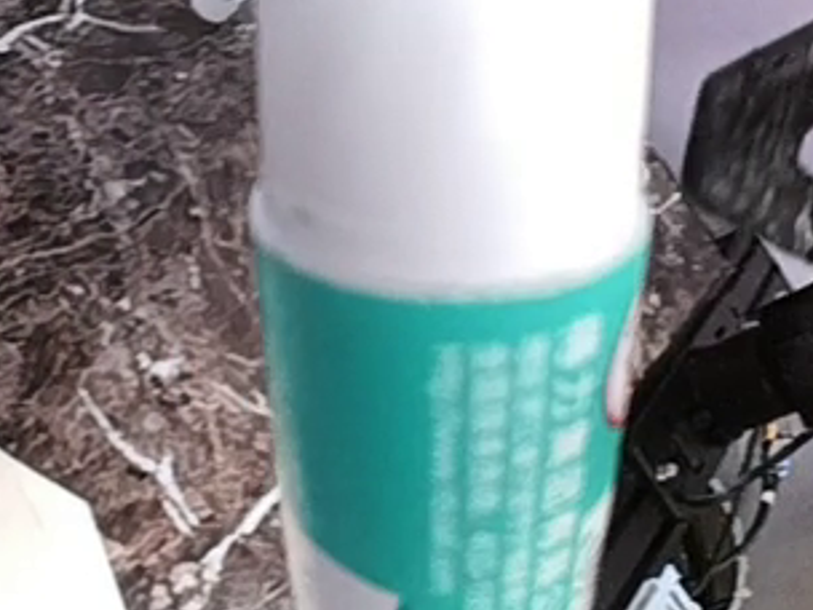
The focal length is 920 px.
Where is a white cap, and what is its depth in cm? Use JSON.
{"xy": [450, 54], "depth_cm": 4.0}
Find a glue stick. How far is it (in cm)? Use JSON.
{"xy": [450, 210], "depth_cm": 4.2}
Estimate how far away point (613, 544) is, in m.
0.475
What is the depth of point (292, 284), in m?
0.047
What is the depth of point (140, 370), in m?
0.352
